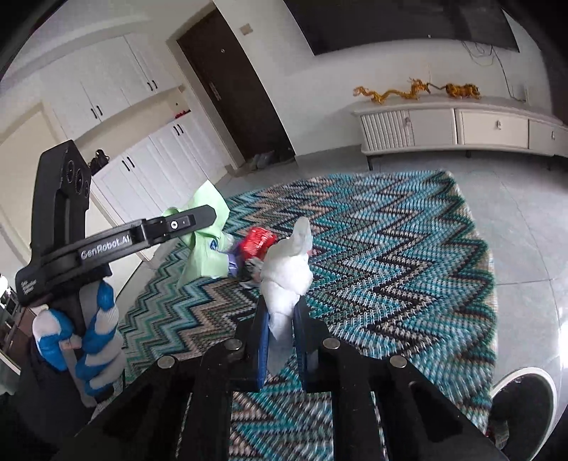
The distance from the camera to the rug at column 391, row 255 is 22.3 centimetres.
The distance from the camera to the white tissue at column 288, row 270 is 11.4 centimetres.
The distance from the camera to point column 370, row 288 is 20.9 centimetres.
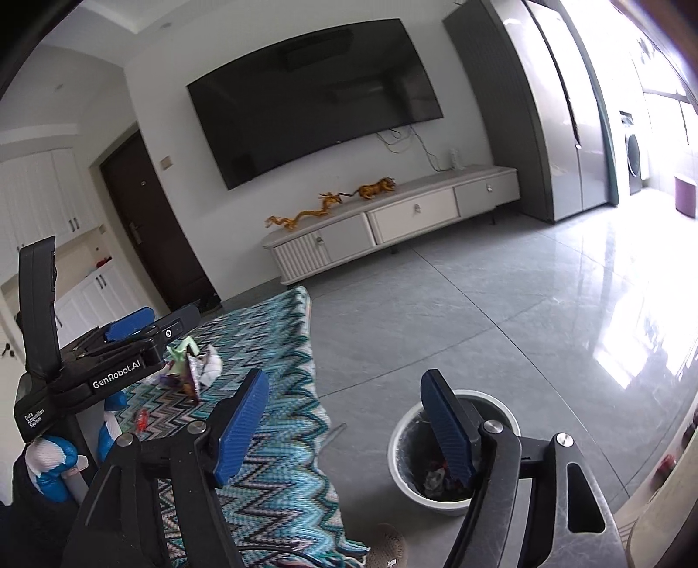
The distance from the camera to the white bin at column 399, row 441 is 46.9 centimetres.
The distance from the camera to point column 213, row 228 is 170.0 centimetres.
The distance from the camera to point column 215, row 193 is 158.1 centimetres.
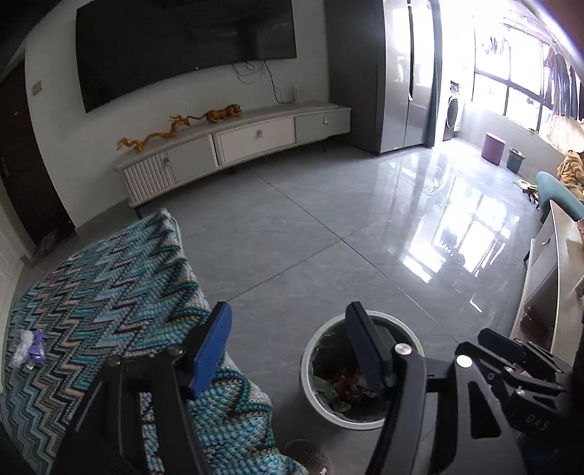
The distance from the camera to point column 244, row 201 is 126.5 centimetres.
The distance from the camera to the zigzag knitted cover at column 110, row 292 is 25.1 centimetres.
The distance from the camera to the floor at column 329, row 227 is 105.8 centimetres.
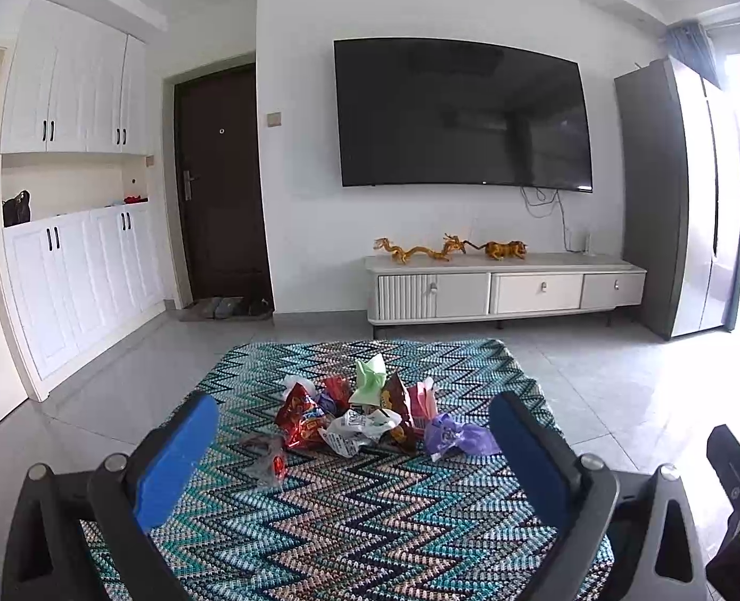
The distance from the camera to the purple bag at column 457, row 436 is 34.8 centimetres.
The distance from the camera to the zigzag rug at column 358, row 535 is 26.1 centimetres.
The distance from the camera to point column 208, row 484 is 31.4 centimetres.
